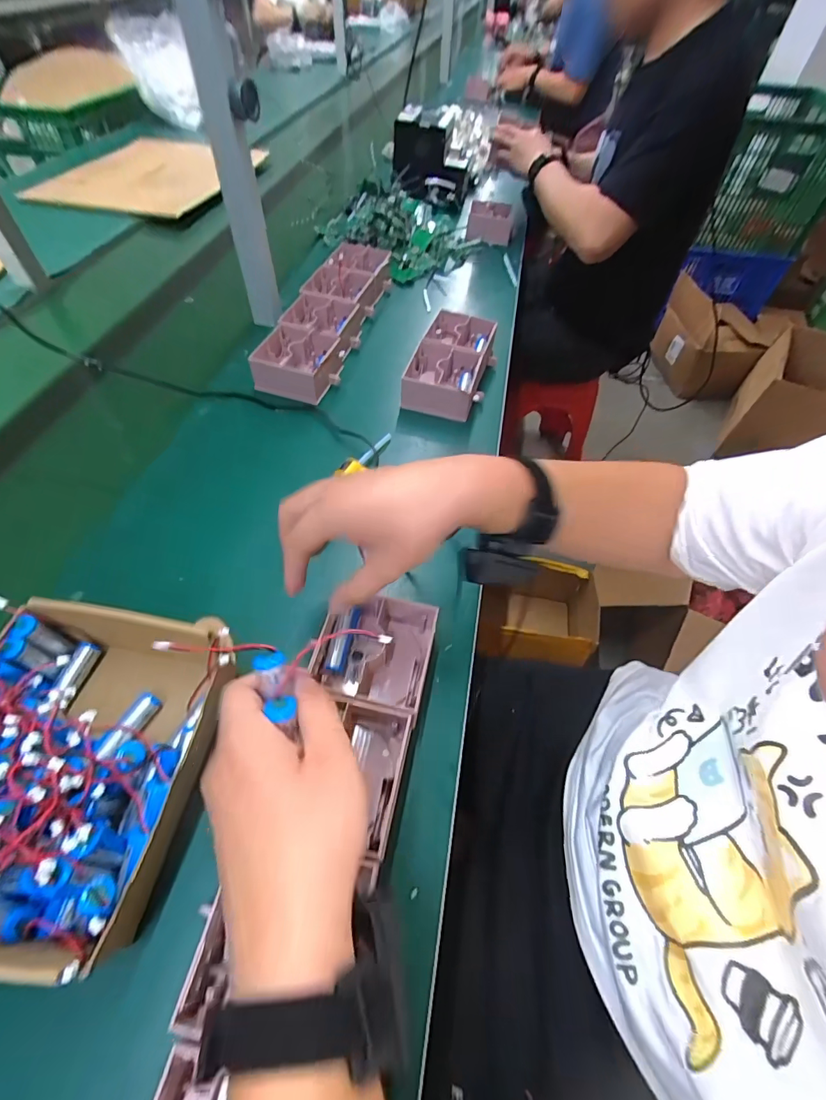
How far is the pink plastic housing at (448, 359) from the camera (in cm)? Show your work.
Opposite edges: (462, 313), (437, 417)
Real size ~ 16.8 cm
Size in the image = sqrt((462 - 437)**2 + (417 - 313)**2) = 107 px
Focal length ~ 440 px
Depth = focal length * real size / size in the image = 440 * 16.8 / 107 = 69.1 cm
